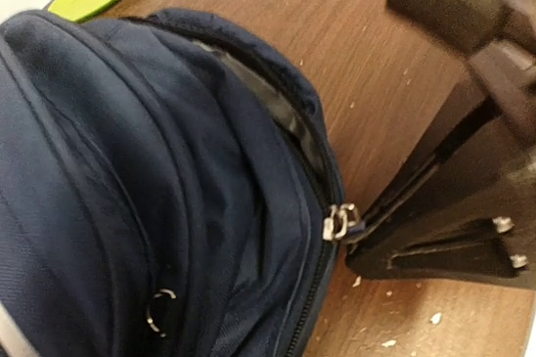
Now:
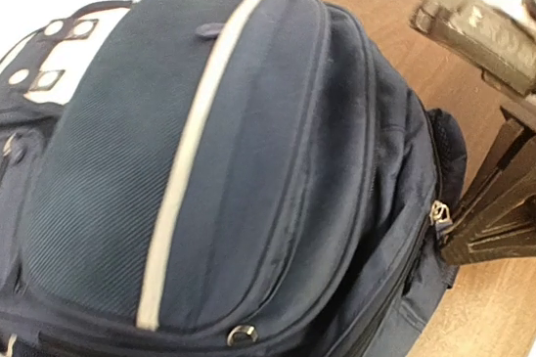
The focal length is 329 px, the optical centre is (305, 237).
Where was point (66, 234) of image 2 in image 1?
out of view
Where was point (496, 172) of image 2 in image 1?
moved
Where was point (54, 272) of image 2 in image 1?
out of view
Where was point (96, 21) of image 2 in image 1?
out of view
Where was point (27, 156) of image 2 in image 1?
out of view
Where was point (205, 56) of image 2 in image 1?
out of view
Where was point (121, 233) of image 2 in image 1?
out of view
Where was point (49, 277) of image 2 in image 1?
out of view
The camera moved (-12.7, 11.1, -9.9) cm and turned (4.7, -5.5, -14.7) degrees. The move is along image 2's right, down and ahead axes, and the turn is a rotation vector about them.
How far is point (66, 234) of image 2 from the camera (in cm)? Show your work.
Match in image 1: out of view, so can't triangulate
Depth by eye: about 12.9 cm
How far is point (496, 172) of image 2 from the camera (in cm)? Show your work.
Match in image 1: it moved, so can't triangulate
Depth by eye: about 14.2 cm
